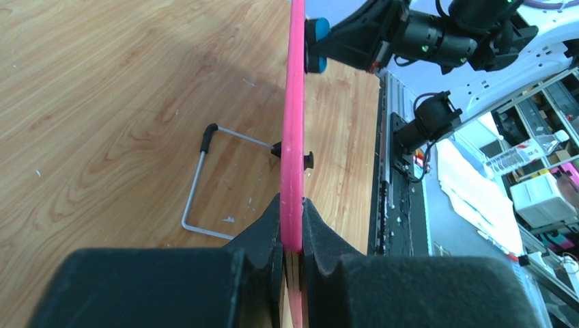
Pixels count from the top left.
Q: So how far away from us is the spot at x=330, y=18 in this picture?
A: 83.9 cm.
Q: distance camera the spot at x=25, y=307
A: 22.4 cm.
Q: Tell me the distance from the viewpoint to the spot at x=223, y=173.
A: 38.6 cm.
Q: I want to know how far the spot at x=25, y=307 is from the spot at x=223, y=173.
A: 22.1 cm.
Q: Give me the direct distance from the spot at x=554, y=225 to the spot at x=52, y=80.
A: 417.8 cm.
